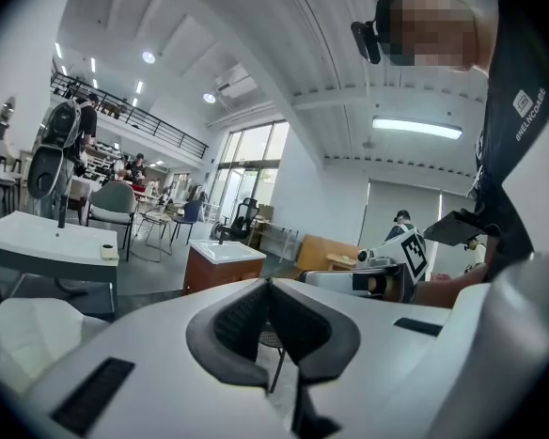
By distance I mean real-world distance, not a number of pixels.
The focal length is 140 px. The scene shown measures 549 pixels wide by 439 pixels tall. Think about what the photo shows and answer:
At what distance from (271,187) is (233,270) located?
3.324m

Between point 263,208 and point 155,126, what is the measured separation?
202.20 inches

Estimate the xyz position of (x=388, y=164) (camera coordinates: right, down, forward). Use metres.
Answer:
(2.500, -1.150, 2.490)

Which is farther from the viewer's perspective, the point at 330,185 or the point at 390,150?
the point at 330,185

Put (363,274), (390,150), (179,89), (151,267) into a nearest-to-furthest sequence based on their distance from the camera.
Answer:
(363,274), (151,267), (390,150), (179,89)

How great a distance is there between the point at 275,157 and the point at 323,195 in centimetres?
199.8

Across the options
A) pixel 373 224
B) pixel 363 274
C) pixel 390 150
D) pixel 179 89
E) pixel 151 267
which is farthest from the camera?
pixel 179 89

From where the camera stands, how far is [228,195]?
4879 millimetres

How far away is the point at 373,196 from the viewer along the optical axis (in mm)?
2701

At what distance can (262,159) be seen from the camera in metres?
4.341

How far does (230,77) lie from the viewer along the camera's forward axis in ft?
9.979

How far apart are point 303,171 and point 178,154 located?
194.27 inches

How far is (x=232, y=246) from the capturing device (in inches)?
55.77

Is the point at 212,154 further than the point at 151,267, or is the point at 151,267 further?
the point at 212,154

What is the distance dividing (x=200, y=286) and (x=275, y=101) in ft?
7.635

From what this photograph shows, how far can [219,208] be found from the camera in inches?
194.17

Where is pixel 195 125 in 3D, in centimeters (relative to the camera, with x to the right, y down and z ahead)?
(-331.2, -391.3, 467.5)

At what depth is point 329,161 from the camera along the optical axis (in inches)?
123.53

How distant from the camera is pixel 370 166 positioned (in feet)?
8.804

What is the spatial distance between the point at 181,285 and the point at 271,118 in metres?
5.204

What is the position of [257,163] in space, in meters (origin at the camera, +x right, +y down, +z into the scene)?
(-0.566, -1.863, 4.418)

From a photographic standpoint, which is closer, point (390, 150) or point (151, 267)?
point (151, 267)

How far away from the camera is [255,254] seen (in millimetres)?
1403
